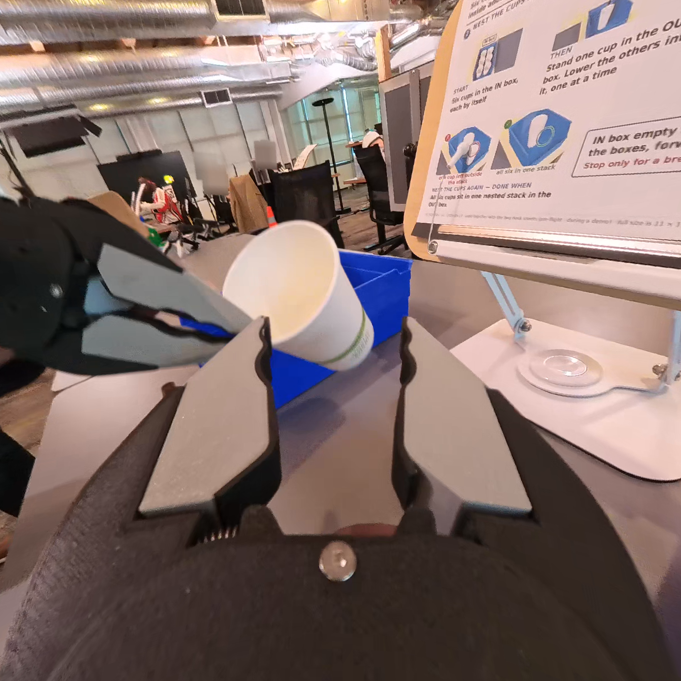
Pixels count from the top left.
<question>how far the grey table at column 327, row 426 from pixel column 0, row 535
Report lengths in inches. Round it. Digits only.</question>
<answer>69</answer>
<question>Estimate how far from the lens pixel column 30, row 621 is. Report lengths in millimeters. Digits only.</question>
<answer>45</answer>
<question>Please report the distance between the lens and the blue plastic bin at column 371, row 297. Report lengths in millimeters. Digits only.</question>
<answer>408</answer>
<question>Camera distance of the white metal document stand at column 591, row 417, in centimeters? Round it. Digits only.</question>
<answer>28</answer>
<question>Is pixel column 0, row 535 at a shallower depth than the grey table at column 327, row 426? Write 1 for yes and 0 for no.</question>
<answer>0</answer>
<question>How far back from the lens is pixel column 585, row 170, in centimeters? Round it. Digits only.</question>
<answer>21</answer>
